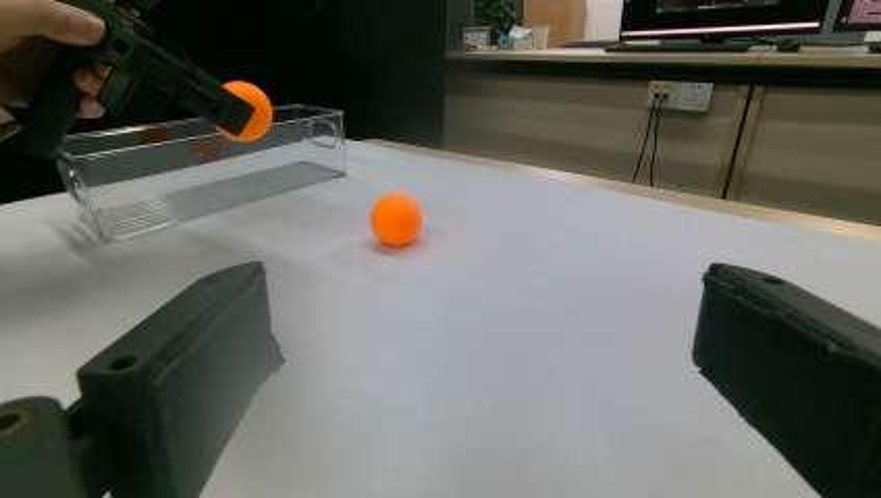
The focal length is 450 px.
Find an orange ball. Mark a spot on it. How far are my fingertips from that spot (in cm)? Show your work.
Where the fingertips would meet: at (475, 274), depth ~ 11.2 cm
Orange ball: at (395, 214), depth ~ 33.2 cm
Ahead = object depth - fingertip depth = 33.2 - 11.2 = 22.0 cm
Right of the fingertips ~ -4.1 cm
Down from the fingertips ~ -3.1 cm
Total distance = sqrt(ahead**2 + right**2 + down**2) = sqrt(22.0**2 + (-4.1)**2 + (-3.1)**2) = 22.6 cm
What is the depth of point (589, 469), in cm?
16.9
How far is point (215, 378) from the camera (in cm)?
7.0
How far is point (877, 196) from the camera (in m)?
1.148
